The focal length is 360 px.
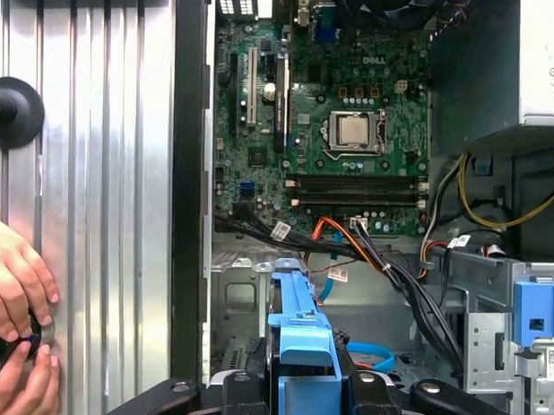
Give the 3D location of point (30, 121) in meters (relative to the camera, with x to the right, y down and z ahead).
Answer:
(-0.290, -0.101, 0.415)

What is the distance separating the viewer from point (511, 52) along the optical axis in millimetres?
281

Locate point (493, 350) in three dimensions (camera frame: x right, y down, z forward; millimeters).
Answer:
(162, 107, 261)

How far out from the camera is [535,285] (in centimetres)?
25.4

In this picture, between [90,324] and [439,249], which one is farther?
[90,324]

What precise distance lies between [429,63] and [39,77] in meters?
0.47

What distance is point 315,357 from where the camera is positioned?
0.12m

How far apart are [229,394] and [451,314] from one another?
38.4cm

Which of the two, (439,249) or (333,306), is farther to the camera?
(333,306)

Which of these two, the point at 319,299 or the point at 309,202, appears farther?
the point at 309,202

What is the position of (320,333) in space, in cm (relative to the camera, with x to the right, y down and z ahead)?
(1.6, 4.6, 12.8)

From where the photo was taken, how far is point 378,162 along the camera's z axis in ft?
1.34

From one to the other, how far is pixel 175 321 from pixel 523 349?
0.849 feet

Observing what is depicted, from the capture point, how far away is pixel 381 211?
0.41 metres

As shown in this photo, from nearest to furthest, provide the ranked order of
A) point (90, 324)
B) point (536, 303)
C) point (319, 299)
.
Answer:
1. point (536, 303)
2. point (319, 299)
3. point (90, 324)

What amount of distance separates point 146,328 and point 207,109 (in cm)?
28.7

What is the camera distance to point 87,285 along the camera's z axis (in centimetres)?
41.9

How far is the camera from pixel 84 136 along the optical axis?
0.42m

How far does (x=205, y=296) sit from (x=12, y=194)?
0.32 metres

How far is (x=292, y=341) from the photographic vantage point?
12.5 cm

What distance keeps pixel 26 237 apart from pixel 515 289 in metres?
0.50

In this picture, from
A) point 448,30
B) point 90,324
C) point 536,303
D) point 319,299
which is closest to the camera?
point 536,303

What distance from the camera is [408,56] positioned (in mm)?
414
